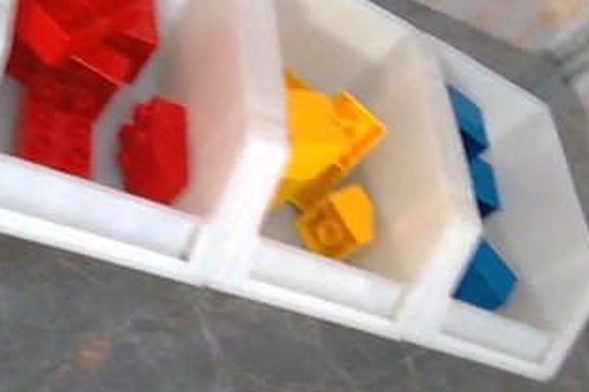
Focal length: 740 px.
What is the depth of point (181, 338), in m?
0.342
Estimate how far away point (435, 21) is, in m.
0.645
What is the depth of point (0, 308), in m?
0.298
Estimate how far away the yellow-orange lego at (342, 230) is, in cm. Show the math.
Physical size ≈ 3.2 cm
Opposite edges: (324, 199), (355, 251)
Size in pixels = sqrt((355 - 324)^2 + (251 - 199)^2) = 61 px
Depth = focal length * physical size / size in pixels = 740 * 3.2 / 61 = 38.8 cm
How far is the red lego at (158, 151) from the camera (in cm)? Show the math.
Physical size ≈ 3.3 cm
Opposite edges: (119, 151), (187, 151)
Size in pixels = 187 - 119 = 68 px
Depth = focal length * physical size / size in pixels = 740 * 3.3 / 68 = 35.9 cm
